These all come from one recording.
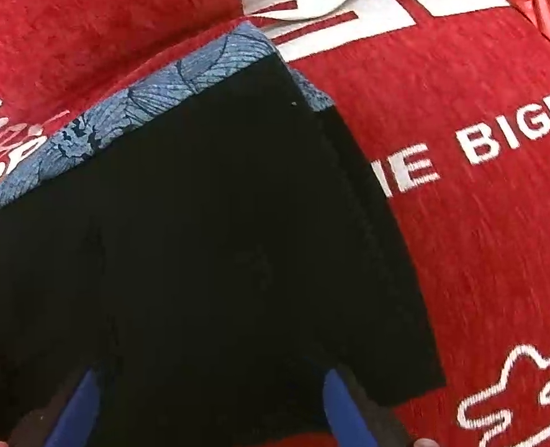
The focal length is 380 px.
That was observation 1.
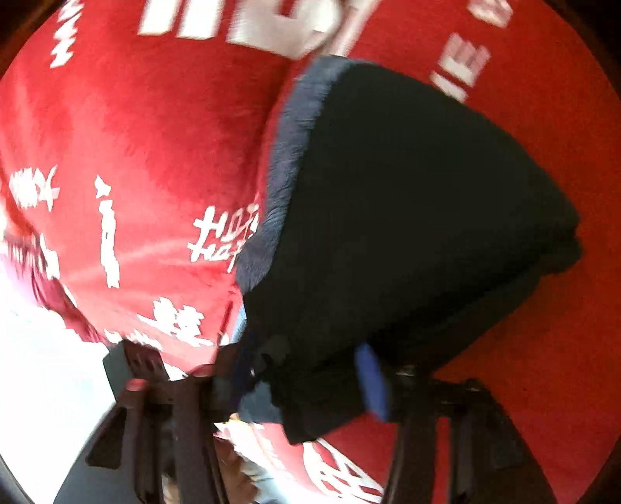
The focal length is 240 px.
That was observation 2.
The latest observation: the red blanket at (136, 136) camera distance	7.7 inches.
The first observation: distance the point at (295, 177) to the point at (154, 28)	7.5 inches.
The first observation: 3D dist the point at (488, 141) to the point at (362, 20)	5.7 inches.
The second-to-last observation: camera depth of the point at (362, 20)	11.0 inches.
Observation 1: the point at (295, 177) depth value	6.2 inches.
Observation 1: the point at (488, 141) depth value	8.4 inches.
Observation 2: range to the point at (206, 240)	14.2 inches.
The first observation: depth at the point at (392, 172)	8.7 inches.
